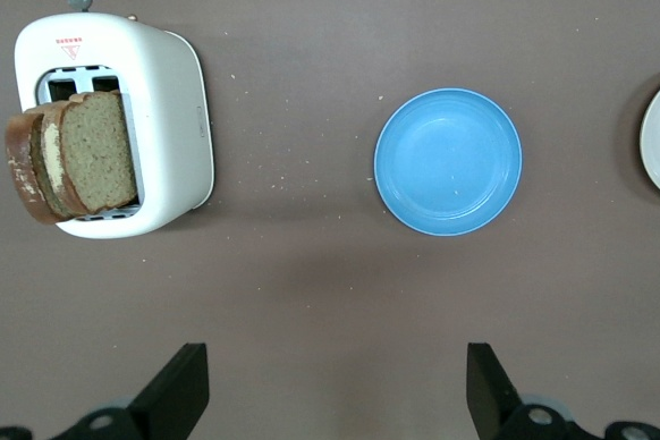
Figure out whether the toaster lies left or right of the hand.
Left
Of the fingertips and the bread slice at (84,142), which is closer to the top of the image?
The bread slice at (84,142)
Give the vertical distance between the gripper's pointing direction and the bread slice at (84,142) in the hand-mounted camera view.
Up: 3.2 inches
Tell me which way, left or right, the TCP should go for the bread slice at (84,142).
Left
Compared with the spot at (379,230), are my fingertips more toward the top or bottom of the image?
Bottom
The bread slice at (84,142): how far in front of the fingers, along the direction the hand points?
~9.0 inches
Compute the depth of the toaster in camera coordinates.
~16.2 inches
